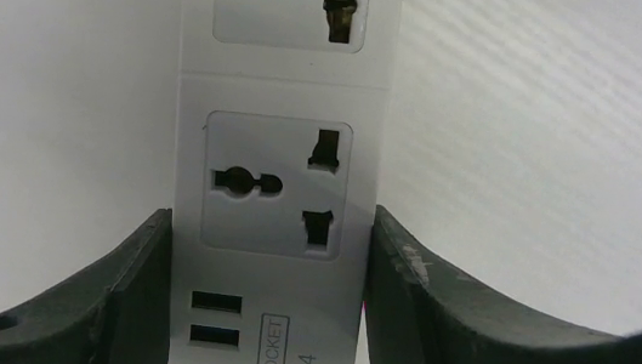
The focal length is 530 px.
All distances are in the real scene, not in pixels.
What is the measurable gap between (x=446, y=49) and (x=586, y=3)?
4.0cm

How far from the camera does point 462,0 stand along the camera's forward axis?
152mm

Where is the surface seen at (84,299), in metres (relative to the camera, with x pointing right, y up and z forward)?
(-0.038, -0.019, 0.082)

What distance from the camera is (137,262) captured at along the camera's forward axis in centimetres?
10.0

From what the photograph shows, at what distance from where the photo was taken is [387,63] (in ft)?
0.374

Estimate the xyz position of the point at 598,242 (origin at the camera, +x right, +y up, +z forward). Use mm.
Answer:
(84, -18, 167)

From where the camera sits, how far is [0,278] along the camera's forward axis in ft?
0.575

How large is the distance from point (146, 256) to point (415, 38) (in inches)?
3.88

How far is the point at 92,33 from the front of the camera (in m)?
0.155

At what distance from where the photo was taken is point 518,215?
0.166 metres

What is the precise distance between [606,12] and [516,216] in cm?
6.4

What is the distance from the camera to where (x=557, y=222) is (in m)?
0.166

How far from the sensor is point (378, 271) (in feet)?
0.395

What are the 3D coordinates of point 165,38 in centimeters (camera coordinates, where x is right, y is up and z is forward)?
(-4.8, 4.4, 15.5)

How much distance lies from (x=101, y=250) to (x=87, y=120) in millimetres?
44

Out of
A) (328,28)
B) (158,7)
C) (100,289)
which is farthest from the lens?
(158,7)

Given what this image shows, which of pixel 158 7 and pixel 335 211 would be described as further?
pixel 158 7

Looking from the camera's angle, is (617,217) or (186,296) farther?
(617,217)

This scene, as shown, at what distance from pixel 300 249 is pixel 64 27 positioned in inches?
4.06

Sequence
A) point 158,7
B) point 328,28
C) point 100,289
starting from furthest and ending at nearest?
point 158,7 → point 328,28 → point 100,289

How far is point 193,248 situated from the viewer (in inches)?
4.92

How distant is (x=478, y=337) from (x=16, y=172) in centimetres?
15.8
